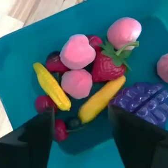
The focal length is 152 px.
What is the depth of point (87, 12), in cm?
11.0
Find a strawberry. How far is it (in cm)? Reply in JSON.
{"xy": [108, 68], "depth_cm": 13.4}
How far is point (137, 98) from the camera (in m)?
0.128
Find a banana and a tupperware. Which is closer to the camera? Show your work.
Banana: at (101, 98), depth ≈ 14.6 cm
Tupperware: at (10, 56), depth ≈ 11.4 cm
Comparison: 11.4 < 14.6
Closer: tupperware
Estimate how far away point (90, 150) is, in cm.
15.8
